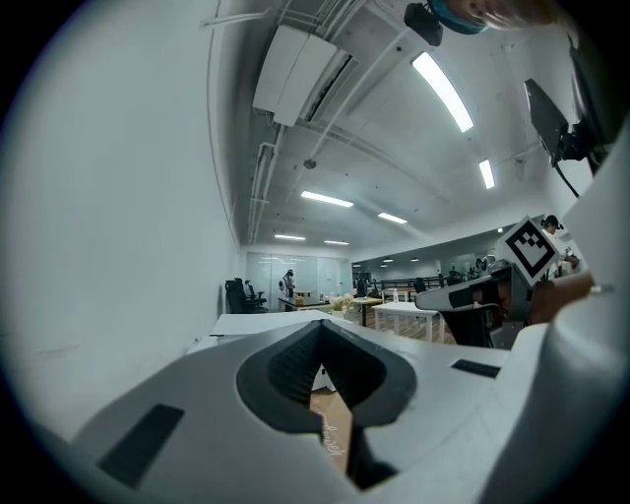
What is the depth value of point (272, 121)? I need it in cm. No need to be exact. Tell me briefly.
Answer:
Point (272, 121) appears at a camera distance of 133 cm.
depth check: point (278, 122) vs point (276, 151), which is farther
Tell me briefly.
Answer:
In this photo, of point (278, 122) and point (276, 151), the more distant one is point (276, 151).
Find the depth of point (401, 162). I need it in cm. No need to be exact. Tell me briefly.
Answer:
From where the picture was taken, point (401, 162) is about 261 cm away.
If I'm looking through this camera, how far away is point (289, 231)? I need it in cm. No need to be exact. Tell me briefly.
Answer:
In camera coordinates, point (289, 231) has a depth of 594 cm.
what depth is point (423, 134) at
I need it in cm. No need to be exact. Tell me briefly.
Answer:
From the lens, point (423, 134) is about 186 cm away.
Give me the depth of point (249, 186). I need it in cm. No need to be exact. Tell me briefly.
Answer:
In camera coordinates, point (249, 186) has a depth of 326 cm.
